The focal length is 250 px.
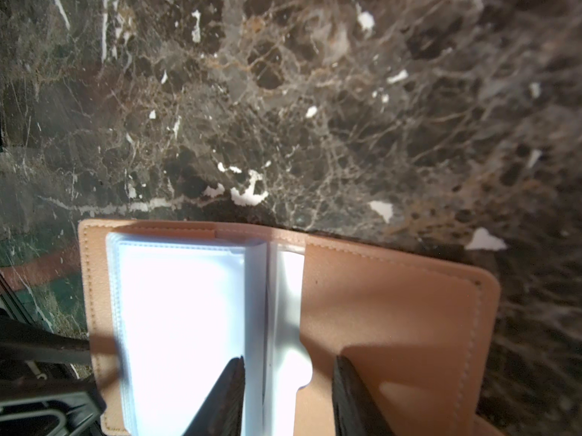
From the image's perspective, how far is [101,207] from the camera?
7.46 inches

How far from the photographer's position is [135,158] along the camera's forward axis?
15.7cm

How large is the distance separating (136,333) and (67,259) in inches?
7.82

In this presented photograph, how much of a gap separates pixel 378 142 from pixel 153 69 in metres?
0.127

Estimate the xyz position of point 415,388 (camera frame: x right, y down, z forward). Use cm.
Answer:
(4.0, 5.1, 8.0)

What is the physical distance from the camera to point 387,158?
8.1 centimetres

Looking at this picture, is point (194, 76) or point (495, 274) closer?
point (495, 274)

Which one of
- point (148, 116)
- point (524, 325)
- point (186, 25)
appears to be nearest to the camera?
point (524, 325)

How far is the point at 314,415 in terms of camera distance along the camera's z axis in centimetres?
10.2

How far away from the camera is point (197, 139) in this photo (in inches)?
4.94

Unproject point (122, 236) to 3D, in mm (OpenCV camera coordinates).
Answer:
(-69, 7, 102)

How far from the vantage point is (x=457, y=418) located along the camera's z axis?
0.076 meters

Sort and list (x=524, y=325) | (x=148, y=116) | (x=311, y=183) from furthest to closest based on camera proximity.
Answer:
(x=148, y=116) → (x=311, y=183) → (x=524, y=325)

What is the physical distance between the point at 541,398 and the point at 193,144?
153mm

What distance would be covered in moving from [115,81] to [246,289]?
15.4 centimetres

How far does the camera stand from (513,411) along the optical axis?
0.234 ft

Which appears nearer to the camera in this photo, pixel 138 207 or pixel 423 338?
pixel 423 338

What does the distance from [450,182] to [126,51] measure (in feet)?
0.590

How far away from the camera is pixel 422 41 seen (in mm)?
73

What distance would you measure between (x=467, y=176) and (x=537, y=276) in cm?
2.9

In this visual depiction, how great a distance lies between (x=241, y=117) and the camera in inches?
4.31

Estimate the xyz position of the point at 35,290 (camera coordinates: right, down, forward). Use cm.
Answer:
(-32.8, 8.7, 31.5)

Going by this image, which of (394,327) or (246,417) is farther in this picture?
(246,417)
